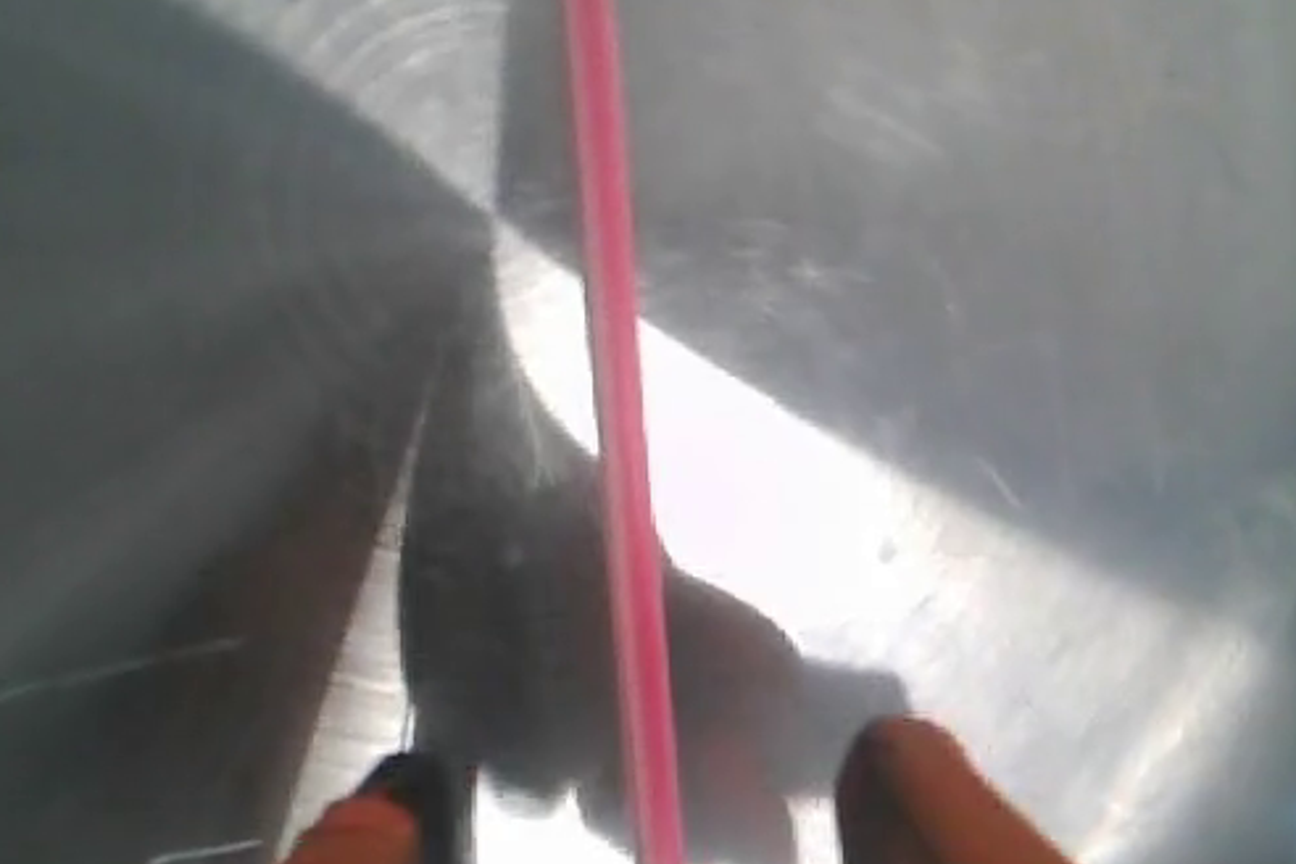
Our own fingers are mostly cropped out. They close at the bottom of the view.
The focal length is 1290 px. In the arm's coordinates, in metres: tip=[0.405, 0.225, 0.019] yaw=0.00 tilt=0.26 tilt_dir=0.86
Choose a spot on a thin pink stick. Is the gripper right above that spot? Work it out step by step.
Thin pink stick: pixel (601, 72)
Where the gripper would land: (606, 728)
Offset right in the picture ≈ -0.001 m
Offset up in the picture ≈ 0.075 m
Picture right, in the arm's axes = (cos(yaw), sin(yaw)) = (cos(0.00), sin(0.00)) = (1.000, 0.000)
Picture up, in the arm's axes = (-sin(yaw), cos(yaw)) = (0.000, 1.000)
Move = offset right * picture right + offset up * picture up = -0.001 * (1.000, 0.000) + 0.075 * (0.000, 1.000) = (-0.001, 0.075) m
Goal = tip + move = (0.405, 0.225) + (-0.001, 0.075) = (0.404, 0.300) m
Length of the move = sqrt((-0.001)^2 + 0.075^2) = 0.075 m
Lined up (within 0.02 m)? 0.075 >= 0.02, so no
